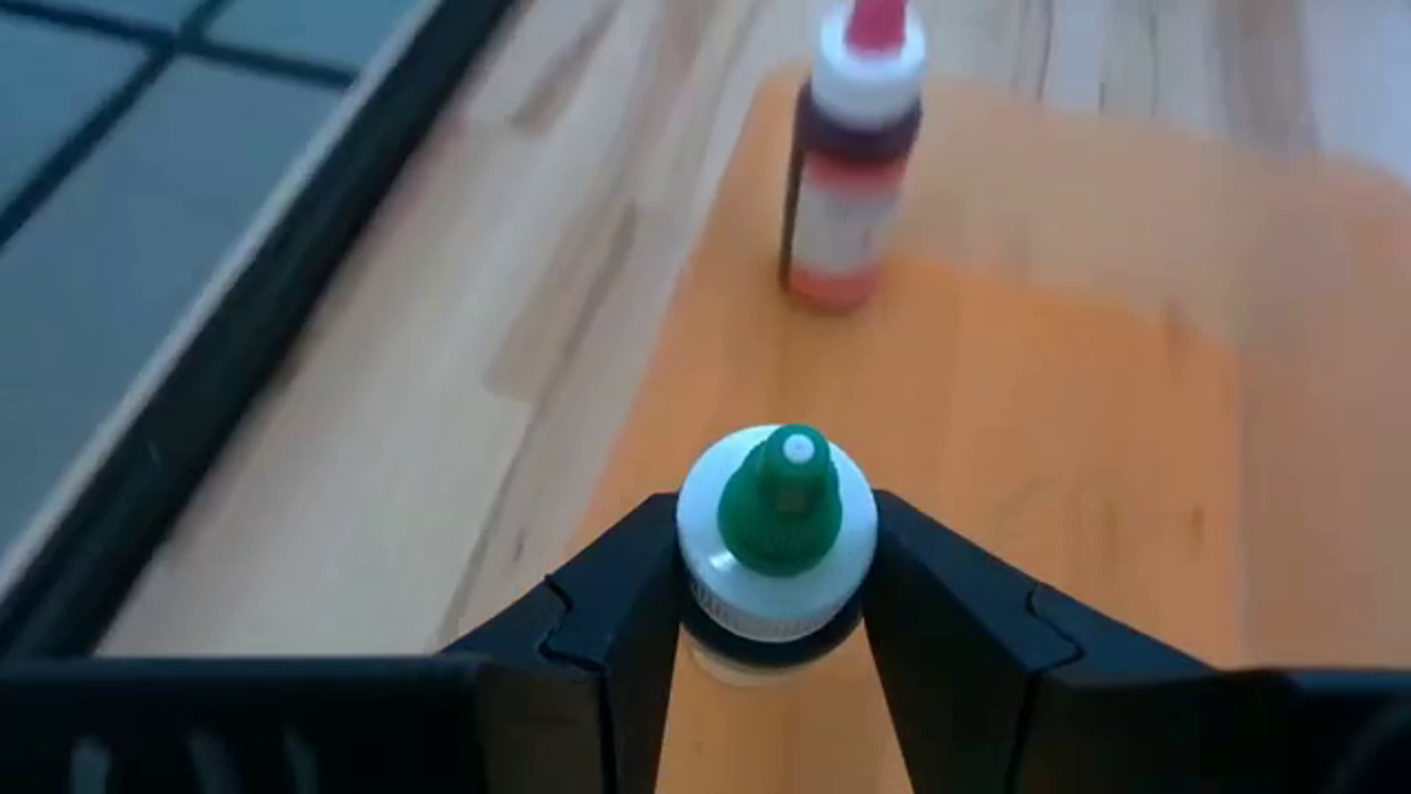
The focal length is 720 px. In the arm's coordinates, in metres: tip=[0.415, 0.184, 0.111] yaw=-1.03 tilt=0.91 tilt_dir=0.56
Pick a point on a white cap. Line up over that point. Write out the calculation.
White cap: at (772, 587)
Going straight down, the gripper lands at: (776, 529)
Error right in the image: about -0.002 m
Error up in the image: about -0.014 m
Image right, in the arm's axes = (cos(yaw), sin(yaw)) = (cos(-1.03), sin(-1.03)) = (0.515, -0.857)
Image up, in the arm's axes = (-sin(yaw), cos(yaw)) = (0.857, 0.515)
Move = error right * image right + error up * image up = -0.002 * (0.515, -0.857) + (-0.014) * (0.857, 0.515) = (-0.013, -0.005) m
Goal = tip + move = (0.415, 0.184) + (-0.013, -0.005) = (0.402, 0.179) m
Length of the move = sqrt((-0.013)^2 + (-0.005)^2) = 0.014 m
Lined up to begin with (within 0.02 m)? 0.014 < 0.02, so yes
